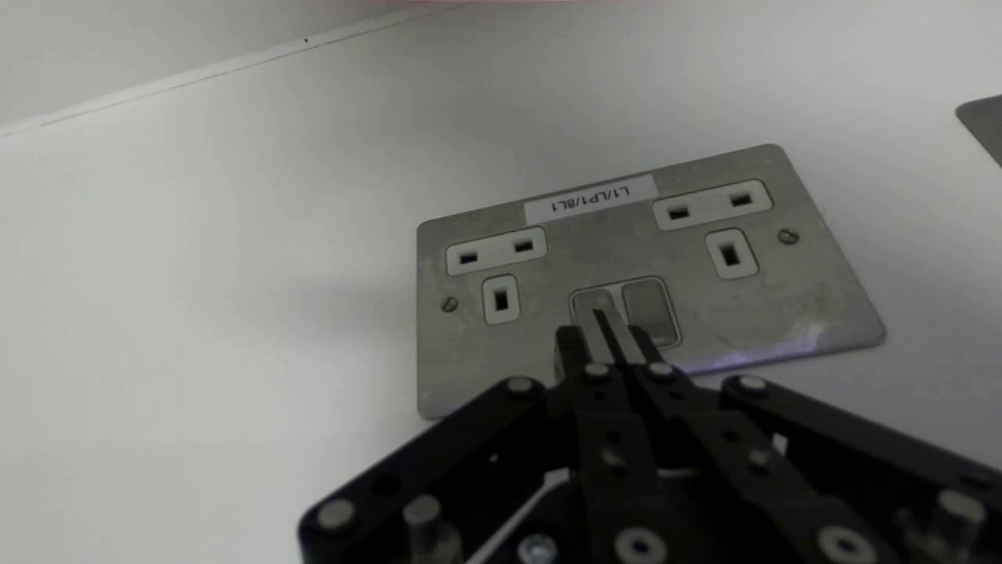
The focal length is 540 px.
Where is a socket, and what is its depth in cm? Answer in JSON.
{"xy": [618, 254], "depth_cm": 19.3}
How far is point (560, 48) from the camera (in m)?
0.267
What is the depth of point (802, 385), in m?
0.156
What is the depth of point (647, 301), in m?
0.180
